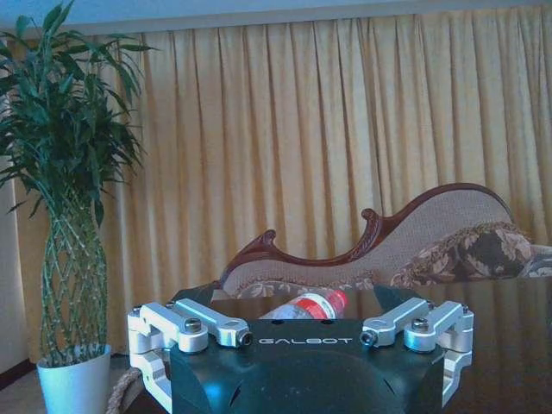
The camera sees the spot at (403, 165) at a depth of eight feet.
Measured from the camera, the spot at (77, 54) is seven feet away.
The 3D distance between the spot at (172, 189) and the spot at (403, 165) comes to five feet.
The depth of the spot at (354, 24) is eight feet.
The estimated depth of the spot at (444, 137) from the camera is eight feet.
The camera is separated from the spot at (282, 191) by eight feet.
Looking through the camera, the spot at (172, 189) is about eight feet away.
